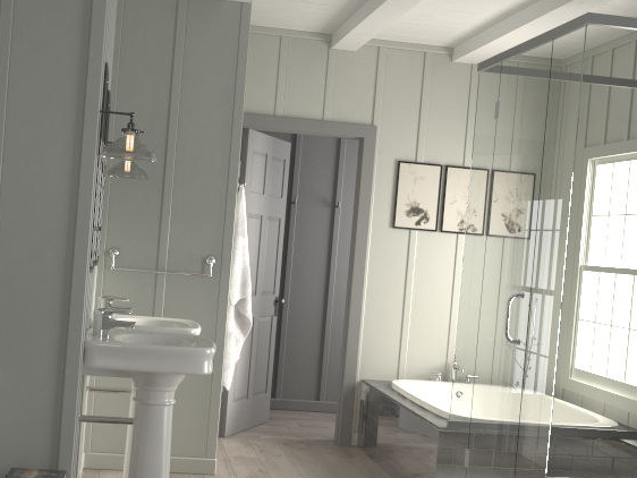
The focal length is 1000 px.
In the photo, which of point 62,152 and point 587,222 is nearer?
point 62,152

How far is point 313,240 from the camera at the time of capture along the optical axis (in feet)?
26.7

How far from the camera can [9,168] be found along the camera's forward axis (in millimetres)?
3735

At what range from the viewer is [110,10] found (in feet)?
13.9

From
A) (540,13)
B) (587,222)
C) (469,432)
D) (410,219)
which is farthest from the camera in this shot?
(410,219)

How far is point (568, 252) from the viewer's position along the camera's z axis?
4.07 meters

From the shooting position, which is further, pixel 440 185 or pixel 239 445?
pixel 440 185

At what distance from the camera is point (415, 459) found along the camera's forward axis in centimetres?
558

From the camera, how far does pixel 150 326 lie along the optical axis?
15.7ft

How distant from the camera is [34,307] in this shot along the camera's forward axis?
12.3 ft

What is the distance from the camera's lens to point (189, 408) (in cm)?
563

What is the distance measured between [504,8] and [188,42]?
181 cm

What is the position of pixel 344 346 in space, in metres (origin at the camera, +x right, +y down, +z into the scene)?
(0.17, 0.74, 6.88)

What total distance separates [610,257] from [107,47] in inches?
88.3

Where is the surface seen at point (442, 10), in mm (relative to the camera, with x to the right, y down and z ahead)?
(724, -1335, 5970)

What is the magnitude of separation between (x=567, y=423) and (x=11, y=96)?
253 centimetres

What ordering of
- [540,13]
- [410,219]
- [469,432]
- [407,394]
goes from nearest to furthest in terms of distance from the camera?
1. [469,432]
2. [540,13]
3. [407,394]
4. [410,219]

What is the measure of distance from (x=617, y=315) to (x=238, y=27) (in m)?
2.72

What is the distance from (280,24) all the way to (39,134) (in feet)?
10.3

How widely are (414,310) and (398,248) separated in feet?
1.46

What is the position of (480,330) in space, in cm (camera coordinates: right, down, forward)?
(78, 45, 493)

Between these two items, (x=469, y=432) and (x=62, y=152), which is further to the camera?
(x=469, y=432)

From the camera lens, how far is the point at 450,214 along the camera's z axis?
6.97m
